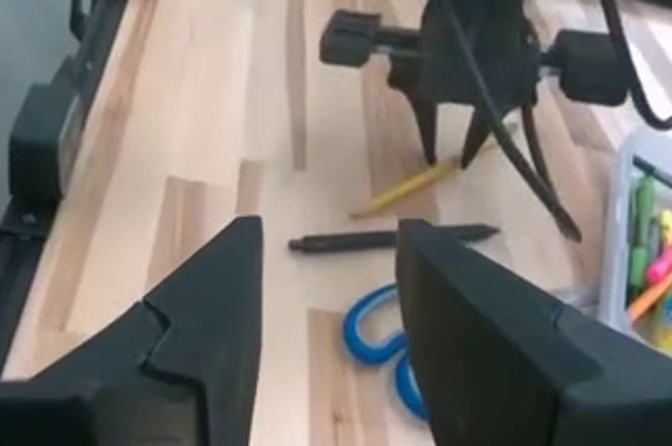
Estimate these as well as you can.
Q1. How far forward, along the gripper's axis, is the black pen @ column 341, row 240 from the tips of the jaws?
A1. About 254 mm

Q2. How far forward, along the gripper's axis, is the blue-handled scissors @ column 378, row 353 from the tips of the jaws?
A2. About 188 mm

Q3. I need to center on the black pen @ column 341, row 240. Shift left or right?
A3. Right

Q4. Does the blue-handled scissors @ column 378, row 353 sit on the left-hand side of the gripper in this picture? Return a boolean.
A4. False

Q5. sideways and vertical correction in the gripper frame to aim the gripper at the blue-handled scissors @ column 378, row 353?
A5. 46 mm right / 175 mm down

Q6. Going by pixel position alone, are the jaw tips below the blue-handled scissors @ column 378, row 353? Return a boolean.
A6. False

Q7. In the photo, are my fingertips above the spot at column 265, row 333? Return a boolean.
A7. True

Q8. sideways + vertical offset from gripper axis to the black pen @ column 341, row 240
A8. 32 mm right / 147 mm down

